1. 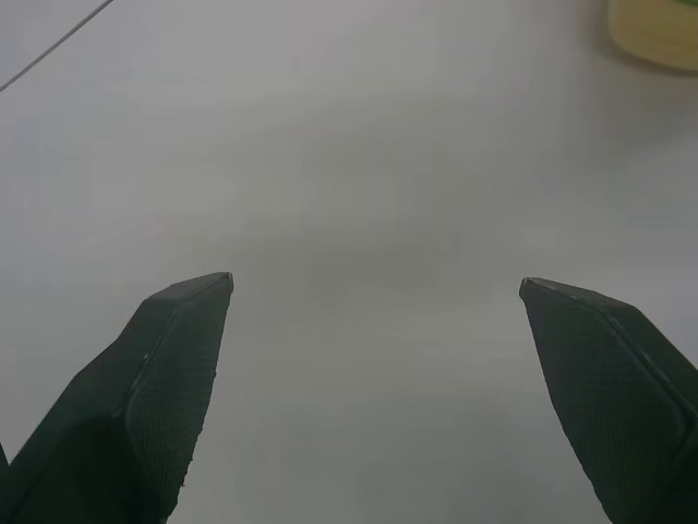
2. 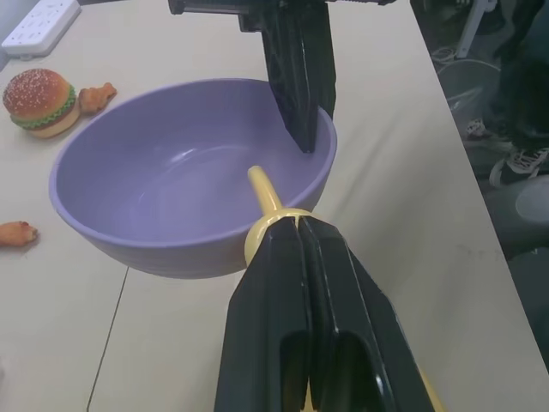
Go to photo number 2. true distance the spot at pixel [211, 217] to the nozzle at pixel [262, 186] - 2.6 inches.
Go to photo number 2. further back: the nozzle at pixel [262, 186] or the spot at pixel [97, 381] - The spot at pixel [97, 381].
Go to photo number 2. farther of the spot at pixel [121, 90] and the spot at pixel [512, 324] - The spot at pixel [121, 90].
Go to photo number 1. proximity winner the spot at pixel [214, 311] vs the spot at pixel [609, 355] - The spot at pixel [609, 355].
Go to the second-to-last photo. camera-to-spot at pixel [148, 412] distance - 2.4 inches.
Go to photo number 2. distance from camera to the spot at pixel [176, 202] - 7.6 inches.
